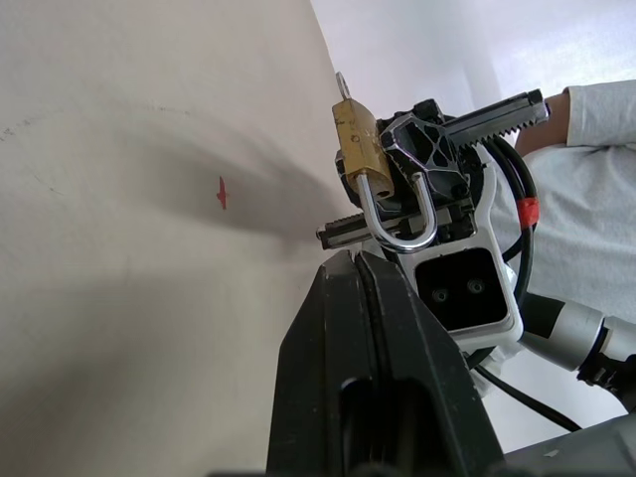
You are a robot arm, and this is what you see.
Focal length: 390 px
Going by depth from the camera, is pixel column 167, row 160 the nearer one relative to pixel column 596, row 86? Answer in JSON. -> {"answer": true}
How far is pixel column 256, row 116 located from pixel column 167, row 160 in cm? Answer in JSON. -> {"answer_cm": 11.4}
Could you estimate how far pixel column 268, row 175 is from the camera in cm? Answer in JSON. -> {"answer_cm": 23.1}
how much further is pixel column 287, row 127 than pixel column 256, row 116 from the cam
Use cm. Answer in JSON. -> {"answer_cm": 5.7}
